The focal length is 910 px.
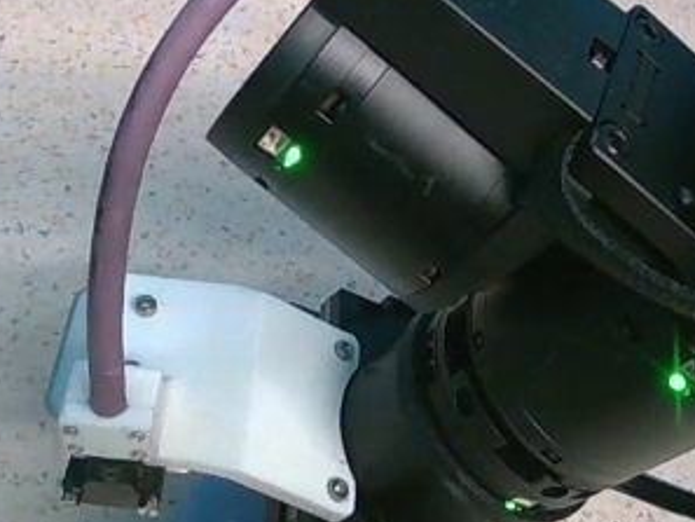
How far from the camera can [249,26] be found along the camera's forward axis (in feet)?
1.598

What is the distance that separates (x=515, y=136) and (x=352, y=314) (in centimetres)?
11.7

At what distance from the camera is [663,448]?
187 mm

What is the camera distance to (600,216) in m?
0.157

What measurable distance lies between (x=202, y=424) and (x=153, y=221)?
0.638 feet

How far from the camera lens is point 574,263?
7.15 inches

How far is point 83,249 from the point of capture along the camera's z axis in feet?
1.232

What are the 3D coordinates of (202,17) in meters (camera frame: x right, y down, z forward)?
(-0.025, -0.043, 0.157)

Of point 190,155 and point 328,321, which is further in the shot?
point 190,155

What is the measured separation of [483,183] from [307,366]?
91 mm

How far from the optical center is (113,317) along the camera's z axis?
181mm

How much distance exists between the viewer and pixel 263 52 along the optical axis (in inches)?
18.86

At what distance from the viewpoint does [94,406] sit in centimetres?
19.7

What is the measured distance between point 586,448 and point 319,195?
77mm

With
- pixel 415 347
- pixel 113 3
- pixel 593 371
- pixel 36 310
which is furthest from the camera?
pixel 113 3

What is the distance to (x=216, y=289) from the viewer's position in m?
0.240

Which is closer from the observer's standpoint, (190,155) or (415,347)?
(415,347)

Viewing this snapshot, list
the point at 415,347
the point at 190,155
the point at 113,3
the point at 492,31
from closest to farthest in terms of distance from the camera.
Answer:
the point at 492,31 < the point at 415,347 < the point at 190,155 < the point at 113,3

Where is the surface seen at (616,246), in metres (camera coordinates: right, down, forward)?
(0.045, -0.003, 0.154)

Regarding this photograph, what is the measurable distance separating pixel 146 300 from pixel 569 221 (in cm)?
11.9

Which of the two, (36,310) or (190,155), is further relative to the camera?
(190,155)

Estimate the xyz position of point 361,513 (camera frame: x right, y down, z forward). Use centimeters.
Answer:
(0.3, 6.3, 23.3)

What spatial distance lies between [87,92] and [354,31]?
29.7 cm
